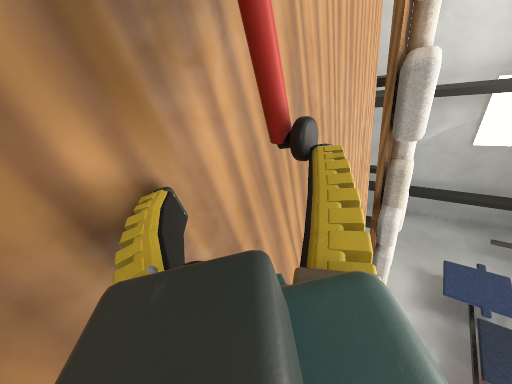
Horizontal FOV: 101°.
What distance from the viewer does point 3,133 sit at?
0.085 m

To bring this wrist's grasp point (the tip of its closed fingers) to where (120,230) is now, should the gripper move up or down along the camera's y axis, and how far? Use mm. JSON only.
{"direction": "down", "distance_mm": 27}

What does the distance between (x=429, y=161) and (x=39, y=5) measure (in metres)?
5.036

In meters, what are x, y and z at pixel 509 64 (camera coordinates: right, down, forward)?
(3.244, -1.632, 2.696)

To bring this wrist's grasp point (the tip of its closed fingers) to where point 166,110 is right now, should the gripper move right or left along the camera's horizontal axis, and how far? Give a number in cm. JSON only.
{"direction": "left", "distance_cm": 5.0}

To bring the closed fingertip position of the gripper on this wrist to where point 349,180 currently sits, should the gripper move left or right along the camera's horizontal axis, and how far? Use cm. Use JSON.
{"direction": "right", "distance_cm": 5.1}

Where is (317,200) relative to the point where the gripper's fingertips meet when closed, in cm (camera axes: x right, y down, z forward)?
(3.6, 0.8, -5.2)

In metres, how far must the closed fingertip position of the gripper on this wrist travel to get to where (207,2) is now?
0.134

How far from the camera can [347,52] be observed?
41.9 centimetres

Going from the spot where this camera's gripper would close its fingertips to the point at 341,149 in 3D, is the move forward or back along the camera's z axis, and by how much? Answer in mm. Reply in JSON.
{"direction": "back", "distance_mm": 24}

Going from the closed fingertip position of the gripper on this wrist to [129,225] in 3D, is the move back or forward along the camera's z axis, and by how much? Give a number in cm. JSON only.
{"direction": "back", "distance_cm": 3.1}

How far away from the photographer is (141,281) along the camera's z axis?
37mm

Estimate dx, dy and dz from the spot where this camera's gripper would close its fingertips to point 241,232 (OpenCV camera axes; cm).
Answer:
(-0.7, 4.8, 8.7)

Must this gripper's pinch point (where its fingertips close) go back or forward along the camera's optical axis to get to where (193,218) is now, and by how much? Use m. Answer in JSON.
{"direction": "forward", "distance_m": 0.030}

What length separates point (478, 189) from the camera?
3.736 m

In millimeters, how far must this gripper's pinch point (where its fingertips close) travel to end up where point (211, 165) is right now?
50

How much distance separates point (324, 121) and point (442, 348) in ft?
13.597

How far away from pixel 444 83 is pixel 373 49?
146.75 inches

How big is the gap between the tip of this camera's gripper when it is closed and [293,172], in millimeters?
181

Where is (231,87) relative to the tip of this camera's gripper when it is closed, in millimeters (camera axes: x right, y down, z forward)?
(-12, -86, 40)
